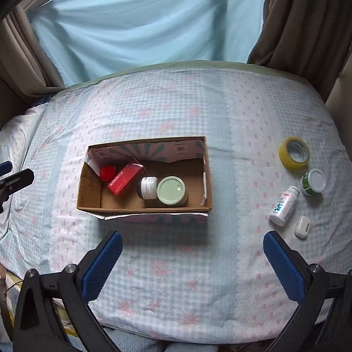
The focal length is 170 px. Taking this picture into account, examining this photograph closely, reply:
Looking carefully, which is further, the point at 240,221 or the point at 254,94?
the point at 254,94

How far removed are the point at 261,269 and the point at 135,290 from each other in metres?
0.318

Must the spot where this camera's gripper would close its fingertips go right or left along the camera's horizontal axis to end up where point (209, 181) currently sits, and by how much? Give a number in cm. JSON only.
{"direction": "right", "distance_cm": 5.2}

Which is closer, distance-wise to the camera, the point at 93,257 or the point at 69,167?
the point at 93,257

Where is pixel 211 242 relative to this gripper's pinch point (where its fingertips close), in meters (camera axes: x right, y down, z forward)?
(0.071, 0.115, 0.241)

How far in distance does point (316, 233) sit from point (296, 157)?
238 millimetres

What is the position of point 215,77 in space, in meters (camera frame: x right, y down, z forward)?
(0.149, -0.397, 0.568)

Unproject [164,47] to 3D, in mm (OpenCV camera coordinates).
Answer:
(-88, -741, 745)

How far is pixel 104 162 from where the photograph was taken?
46.2 cm

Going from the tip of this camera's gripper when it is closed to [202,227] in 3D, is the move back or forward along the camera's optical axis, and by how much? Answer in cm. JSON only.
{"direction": "forward", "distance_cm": 25.9}

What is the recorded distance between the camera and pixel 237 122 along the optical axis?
0.477 m

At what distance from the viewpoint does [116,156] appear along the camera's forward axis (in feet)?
1.433

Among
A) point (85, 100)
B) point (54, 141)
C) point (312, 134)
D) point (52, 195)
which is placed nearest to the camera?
point (312, 134)

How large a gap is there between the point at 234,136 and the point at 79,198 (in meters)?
0.455

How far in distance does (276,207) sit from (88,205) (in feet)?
1.552

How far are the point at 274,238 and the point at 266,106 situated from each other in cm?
55.0

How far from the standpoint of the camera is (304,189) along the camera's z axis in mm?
355

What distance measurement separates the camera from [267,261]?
322 mm

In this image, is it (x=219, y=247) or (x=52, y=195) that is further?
(x=52, y=195)

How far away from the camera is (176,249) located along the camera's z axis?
1.219ft

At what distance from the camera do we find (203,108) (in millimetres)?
516

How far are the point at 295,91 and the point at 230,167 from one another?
0.495 m

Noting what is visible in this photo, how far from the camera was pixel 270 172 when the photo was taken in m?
0.409

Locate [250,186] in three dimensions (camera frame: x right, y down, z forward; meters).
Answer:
(0.194, 0.026, 0.405)

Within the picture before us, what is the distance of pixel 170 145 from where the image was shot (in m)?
0.389

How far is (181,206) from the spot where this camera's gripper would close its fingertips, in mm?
279

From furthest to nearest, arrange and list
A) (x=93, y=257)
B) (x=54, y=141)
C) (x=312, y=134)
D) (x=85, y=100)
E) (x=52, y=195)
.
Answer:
(x=85, y=100), (x=54, y=141), (x=52, y=195), (x=312, y=134), (x=93, y=257)
